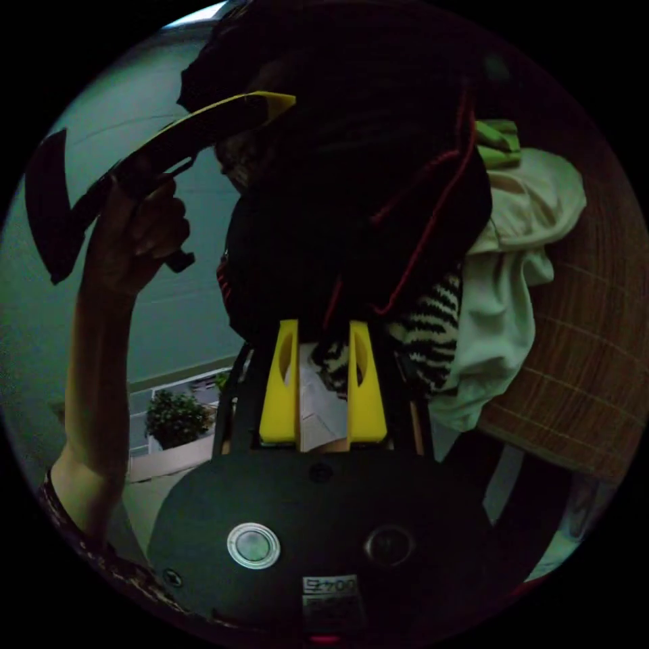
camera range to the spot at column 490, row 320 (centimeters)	20
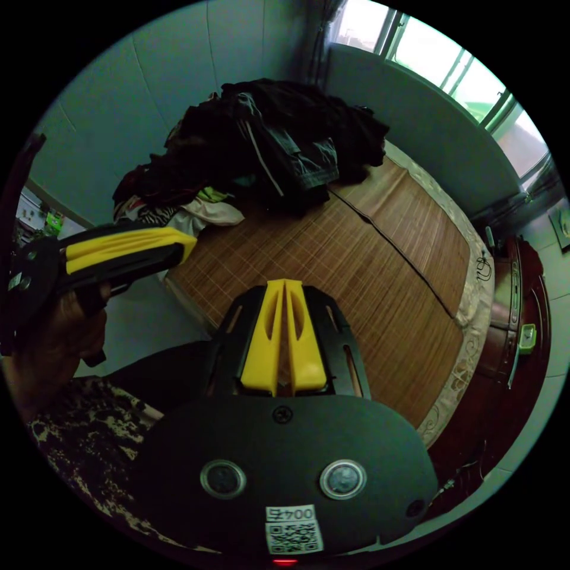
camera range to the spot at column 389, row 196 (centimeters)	89
